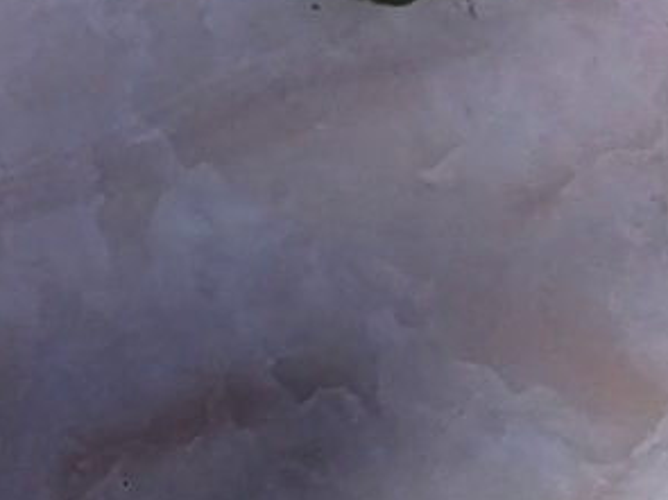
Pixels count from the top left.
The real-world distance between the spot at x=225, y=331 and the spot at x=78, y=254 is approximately 3.7 cm.
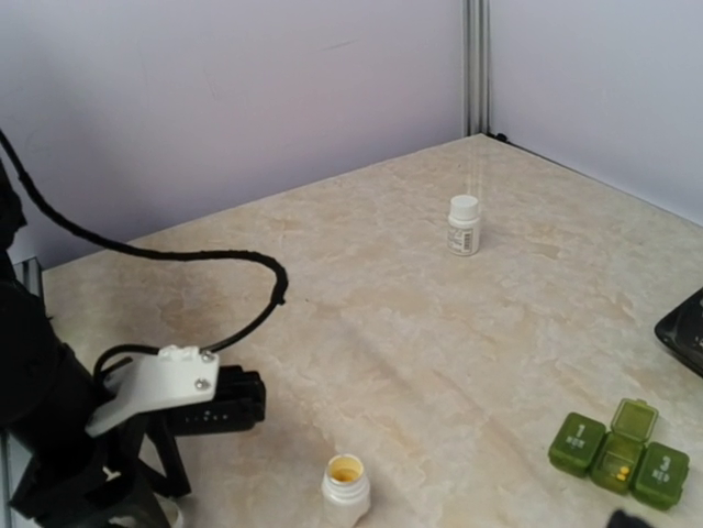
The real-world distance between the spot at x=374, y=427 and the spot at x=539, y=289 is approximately 23.2 cm.
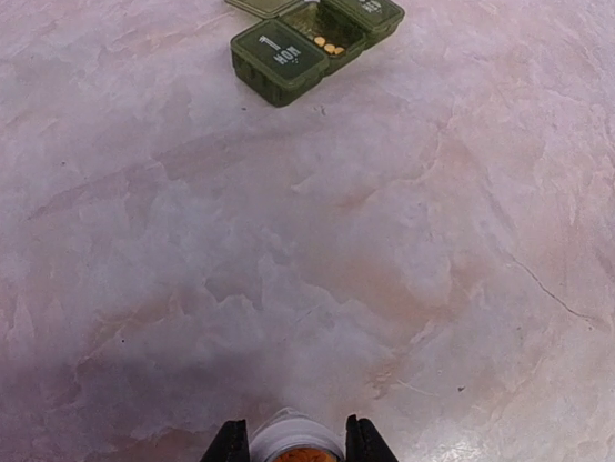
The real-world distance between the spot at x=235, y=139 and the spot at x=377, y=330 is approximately 10.1 cm.
